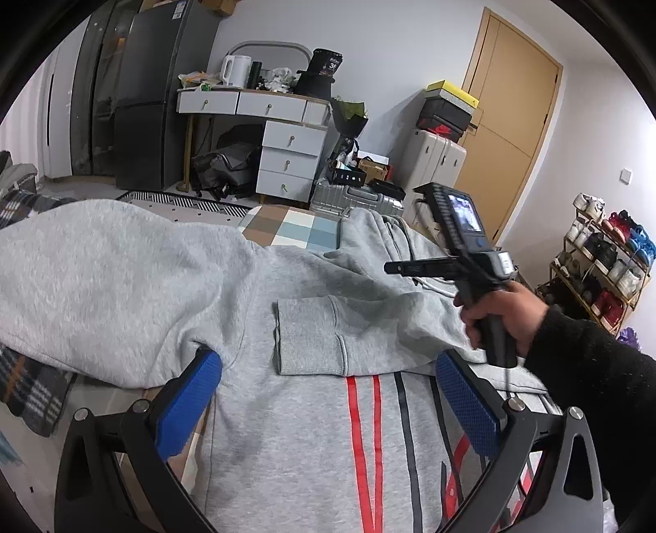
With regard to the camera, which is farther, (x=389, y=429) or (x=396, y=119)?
(x=396, y=119)

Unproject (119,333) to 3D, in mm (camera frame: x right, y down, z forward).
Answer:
(-179, 46, 159)

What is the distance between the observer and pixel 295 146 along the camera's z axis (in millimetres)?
1239

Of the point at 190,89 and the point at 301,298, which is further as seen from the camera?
the point at 190,89

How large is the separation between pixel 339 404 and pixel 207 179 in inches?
64.10

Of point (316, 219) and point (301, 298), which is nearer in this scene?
point (301, 298)

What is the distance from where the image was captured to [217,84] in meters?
0.996

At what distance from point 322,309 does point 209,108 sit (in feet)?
4.544

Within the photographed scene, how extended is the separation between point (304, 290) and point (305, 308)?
3.6cm

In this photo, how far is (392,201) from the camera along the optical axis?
3.852 feet

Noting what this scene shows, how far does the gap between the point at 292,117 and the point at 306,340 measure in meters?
1.274

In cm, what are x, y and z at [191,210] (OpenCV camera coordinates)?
(-80.0, -40.7, 129.0)

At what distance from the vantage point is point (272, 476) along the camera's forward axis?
6.48 inches

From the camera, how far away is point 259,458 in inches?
6.86

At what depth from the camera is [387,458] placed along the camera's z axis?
0.652 feet

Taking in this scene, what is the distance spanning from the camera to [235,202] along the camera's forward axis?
4.831 ft

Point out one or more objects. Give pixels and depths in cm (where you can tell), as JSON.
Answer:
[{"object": "shoe rack", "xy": [606, 262]}, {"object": "dark fridge", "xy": [147, 94]}, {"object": "plaid cloth", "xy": [28, 390]}, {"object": "ribbed cuff", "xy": [307, 337], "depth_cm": 29.7}, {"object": "wooden door", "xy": [508, 123], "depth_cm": 131.9}, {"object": "checkered mat", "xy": [287, 225], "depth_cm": 50.1}]

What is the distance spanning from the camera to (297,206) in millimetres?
1485
